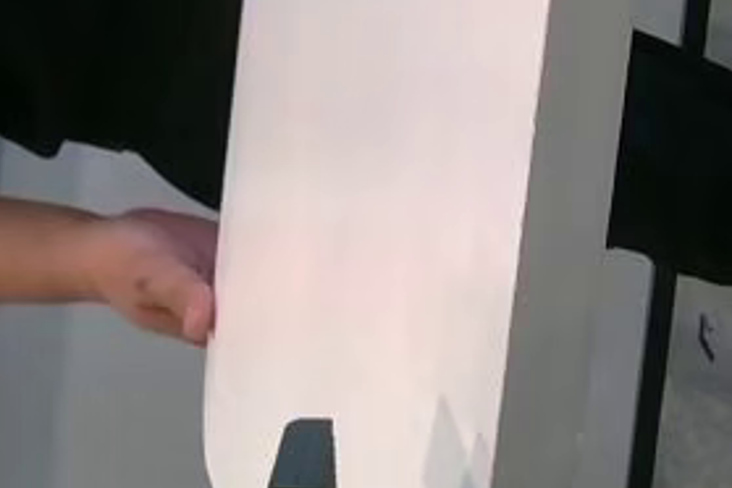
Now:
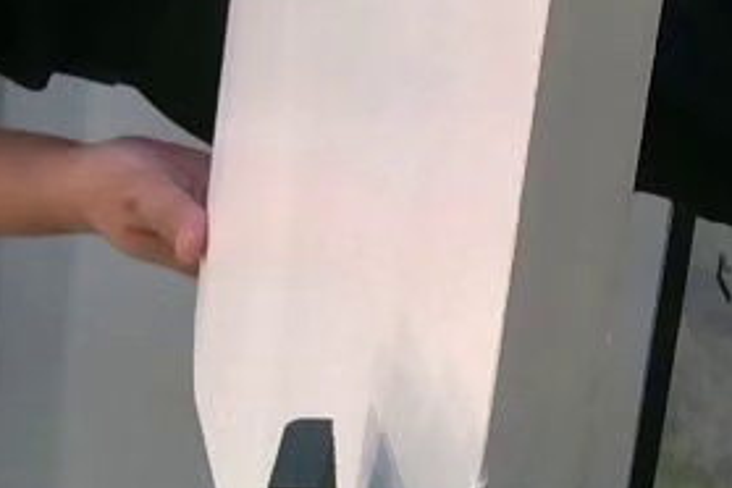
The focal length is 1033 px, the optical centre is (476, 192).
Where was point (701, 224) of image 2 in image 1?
[682, 283]
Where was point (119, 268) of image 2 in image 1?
[112, 343]
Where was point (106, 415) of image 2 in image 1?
out of view
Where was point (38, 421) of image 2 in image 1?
out of view
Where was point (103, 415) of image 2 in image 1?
out of view
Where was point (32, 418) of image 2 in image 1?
out of view
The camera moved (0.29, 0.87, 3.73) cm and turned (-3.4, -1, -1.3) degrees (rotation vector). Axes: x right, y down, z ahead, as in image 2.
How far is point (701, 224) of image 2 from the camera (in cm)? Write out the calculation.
Match in image 1: (682, 283)
Lens distortion: small
With the camera's turn undone = (682, 283) rotated by (3.4, 1, 1.3) degrees = (699, 227)
Disparity in y = 227 - 224 = 3 px, too small to triangulate
Depth by eye ≈ 156.4 cm
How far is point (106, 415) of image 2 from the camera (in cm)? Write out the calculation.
Match in image 1: out of view, so can't triangulate
Depth by eye ≈ 132.2 cm
